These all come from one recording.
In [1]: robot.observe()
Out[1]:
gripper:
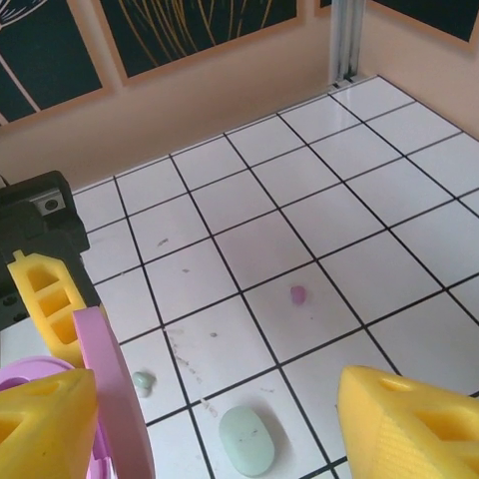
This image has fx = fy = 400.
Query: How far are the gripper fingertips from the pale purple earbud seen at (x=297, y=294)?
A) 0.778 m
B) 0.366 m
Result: B
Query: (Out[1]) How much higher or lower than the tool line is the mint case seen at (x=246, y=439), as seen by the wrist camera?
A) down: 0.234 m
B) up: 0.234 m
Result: A
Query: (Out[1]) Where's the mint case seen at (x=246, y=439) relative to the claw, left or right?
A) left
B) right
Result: B
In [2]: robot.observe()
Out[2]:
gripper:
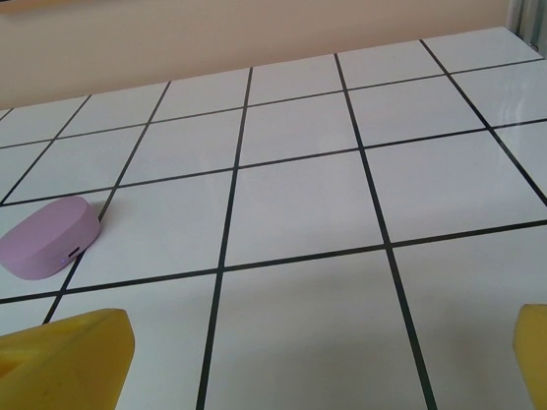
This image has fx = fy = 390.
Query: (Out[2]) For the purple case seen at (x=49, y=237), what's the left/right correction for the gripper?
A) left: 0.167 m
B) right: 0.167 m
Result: A
